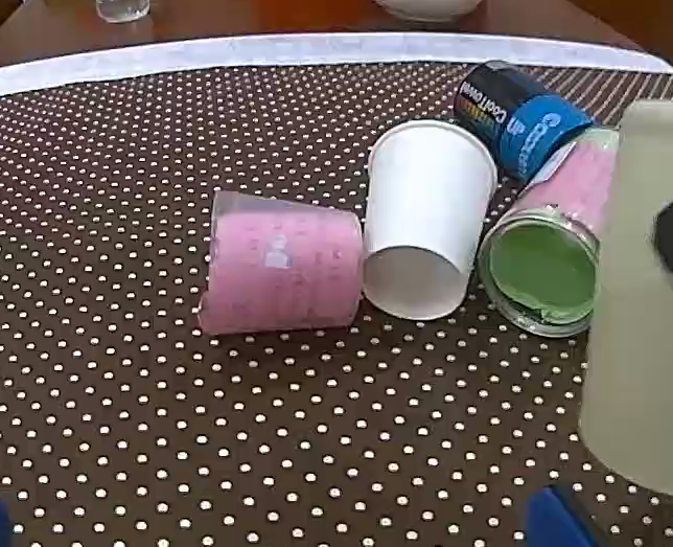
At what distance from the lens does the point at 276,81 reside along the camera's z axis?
1.838ft

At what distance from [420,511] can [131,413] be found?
13.3cm

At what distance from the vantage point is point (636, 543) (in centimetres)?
23.1

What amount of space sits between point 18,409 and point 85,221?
0.497 feet

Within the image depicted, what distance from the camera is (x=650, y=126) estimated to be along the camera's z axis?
157mm

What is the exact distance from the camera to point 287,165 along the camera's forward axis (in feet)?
1.454

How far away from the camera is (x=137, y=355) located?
298 millimetres

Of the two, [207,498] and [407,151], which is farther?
[407,151]

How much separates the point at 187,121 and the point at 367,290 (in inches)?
9.83

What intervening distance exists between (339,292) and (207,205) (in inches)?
5.83

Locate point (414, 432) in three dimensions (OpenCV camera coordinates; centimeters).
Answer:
(3.5, 6.9, 27.3)

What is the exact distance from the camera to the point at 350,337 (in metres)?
0.317

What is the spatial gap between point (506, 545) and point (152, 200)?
0.296 metres

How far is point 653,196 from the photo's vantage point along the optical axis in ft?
0.514

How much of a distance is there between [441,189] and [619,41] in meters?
0.603

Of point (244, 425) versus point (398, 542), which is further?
point (244, 425)

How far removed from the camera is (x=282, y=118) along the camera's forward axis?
0.498 meters

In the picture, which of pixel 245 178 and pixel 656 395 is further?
pixel 245 178

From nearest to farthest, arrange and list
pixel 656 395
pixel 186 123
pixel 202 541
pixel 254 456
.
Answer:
pixel 656 395
pixel 202 541
pixel 254 456
pixel 186 123

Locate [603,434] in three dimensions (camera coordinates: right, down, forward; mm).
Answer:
(80, 46, 174)

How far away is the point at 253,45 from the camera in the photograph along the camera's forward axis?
0.629 m

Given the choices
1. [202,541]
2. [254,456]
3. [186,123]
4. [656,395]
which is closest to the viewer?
[656,395]

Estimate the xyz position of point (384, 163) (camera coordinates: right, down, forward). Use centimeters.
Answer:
(2.6, -5.8, 33.9)
